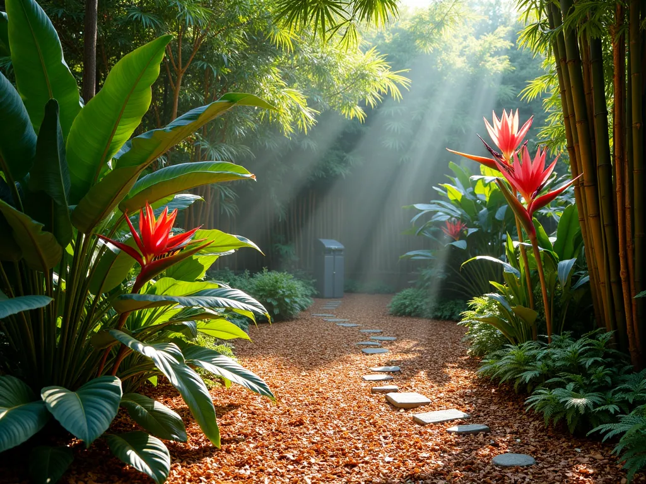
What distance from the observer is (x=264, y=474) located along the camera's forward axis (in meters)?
1.50

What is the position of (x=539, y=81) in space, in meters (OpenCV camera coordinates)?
(1.52, -1.13, 3.34)

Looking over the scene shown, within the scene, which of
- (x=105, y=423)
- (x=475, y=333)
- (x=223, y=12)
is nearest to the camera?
(x=105, y=423)

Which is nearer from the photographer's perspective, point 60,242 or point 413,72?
point 60,242

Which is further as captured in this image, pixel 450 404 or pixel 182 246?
pixel 450 404

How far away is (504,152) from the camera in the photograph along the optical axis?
233 centimetres

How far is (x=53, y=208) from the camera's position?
143 centimetres

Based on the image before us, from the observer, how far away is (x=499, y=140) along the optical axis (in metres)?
2.36

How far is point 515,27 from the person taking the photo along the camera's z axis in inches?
481

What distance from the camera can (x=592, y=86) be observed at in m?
2.13

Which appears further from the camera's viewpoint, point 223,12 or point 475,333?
point 223,12

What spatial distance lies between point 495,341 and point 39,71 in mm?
2597

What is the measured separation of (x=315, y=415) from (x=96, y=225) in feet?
4.02

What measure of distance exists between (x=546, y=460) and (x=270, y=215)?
7.20m

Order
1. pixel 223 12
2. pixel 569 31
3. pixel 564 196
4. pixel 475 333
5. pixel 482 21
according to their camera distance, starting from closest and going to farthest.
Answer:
pixel 569 31
pixel 475 333
pixel 223 12
pixel 564 196
pixel 482 21

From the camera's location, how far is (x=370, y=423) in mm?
2023

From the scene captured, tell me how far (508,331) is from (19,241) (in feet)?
7.56

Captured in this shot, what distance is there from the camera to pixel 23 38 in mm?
1455

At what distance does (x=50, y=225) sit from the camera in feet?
4.74

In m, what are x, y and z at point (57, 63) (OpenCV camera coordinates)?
(-0.85, -0.57, 1.52)

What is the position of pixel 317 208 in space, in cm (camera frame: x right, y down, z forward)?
(-10, -64, 920)

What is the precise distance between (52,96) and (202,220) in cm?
456

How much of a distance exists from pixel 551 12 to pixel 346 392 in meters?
2.13
